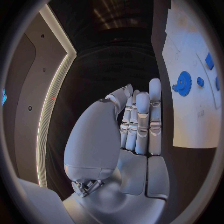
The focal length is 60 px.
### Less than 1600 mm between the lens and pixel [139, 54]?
yes

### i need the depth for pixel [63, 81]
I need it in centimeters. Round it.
107 cm

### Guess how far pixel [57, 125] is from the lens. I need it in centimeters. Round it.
83 cm

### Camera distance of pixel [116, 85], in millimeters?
726 mm

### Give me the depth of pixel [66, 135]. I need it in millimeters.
755 mm

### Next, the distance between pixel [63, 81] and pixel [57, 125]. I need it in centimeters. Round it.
78 cm

